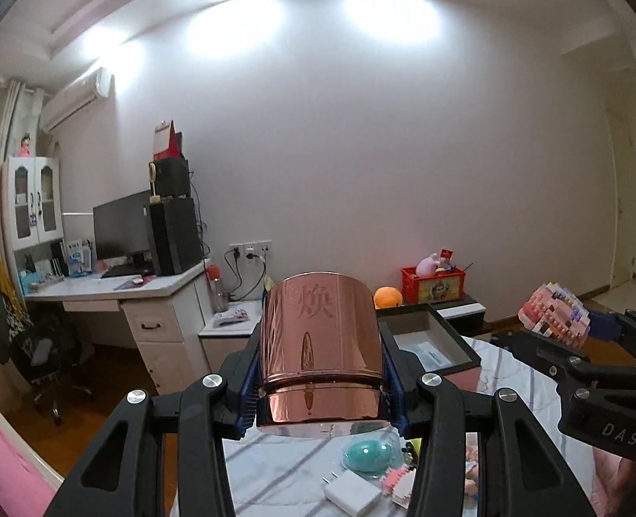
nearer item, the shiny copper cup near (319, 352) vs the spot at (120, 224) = shiny copper cup near (319, 352)
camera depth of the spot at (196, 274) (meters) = 1.24
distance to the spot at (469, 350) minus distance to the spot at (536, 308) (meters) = 0.23
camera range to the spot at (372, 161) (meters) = 1.39
